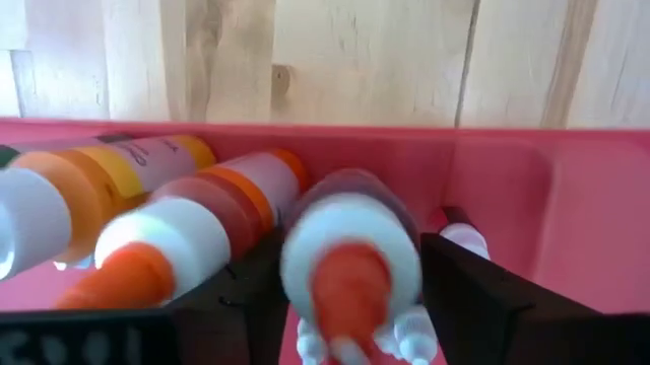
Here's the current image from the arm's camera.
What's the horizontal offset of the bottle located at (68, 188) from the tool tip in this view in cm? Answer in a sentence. The off-center distance of the bottle located at (68, 188) from the gripper centerline is 8.2cm to the left.
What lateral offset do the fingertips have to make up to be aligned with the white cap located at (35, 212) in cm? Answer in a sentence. For the fingers to line up with the white cap located at (35, 212), the hand should shift 8.5cm to the left.
